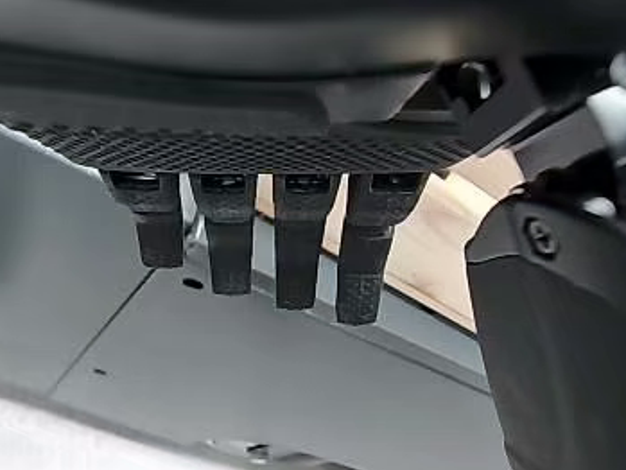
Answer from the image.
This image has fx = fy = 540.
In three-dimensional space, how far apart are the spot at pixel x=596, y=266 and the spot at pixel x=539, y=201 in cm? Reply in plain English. The Euclidean distance from the spot at pixel x=596, y=266 to the spot at pixel x=539, y=201 measures 1.1 centimeters.
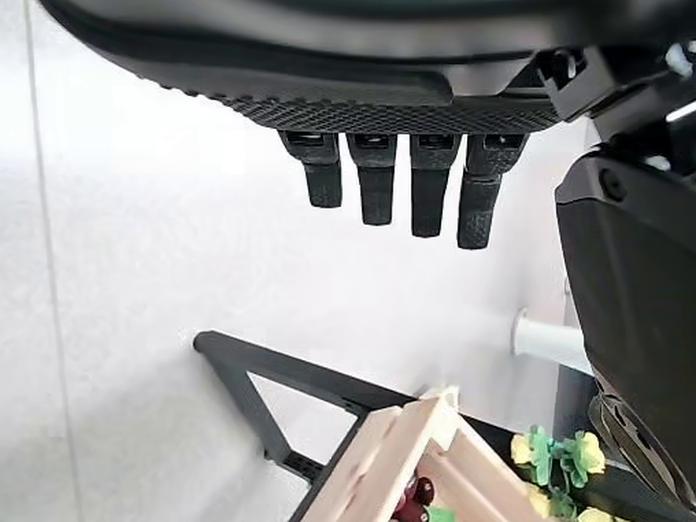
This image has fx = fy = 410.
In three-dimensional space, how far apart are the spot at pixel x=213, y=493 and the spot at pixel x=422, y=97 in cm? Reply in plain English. The Euclidean distance from the spot at pixel x=213, y=493 to the spot at pixel x=422, y=97 measures 77.0 centimeters.
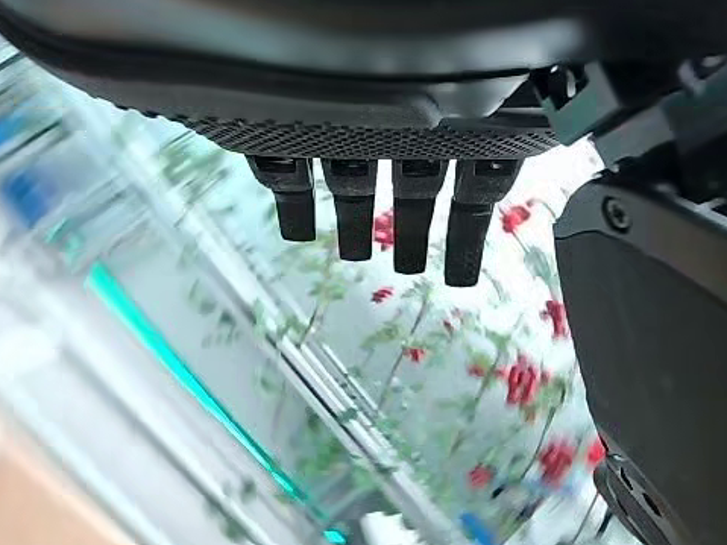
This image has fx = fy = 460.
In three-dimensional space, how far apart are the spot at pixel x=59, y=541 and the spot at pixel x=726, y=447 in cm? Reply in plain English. The Euclidean distance from the spot at pixel x=59, y=541 to the spot at pixel x=726, y=447 measures 36.3 centimeters.
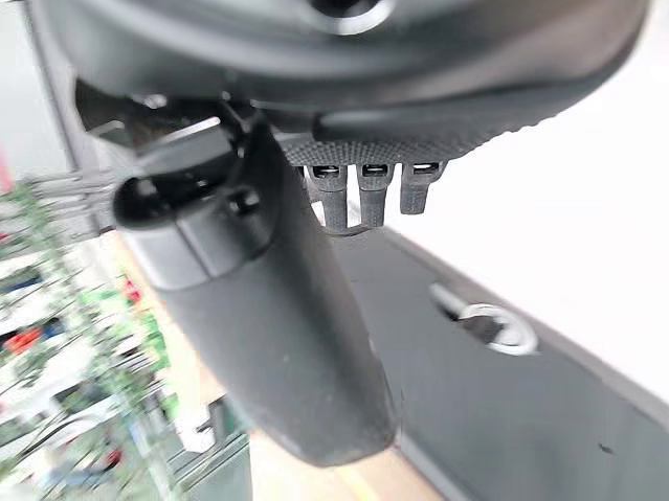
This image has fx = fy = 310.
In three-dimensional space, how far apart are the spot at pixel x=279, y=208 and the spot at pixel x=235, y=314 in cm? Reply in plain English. The Euclidean distance from the spot at pixel x=279, y=208 to the spot at pixel x=235, y=314 measures 2.3 centimeters.
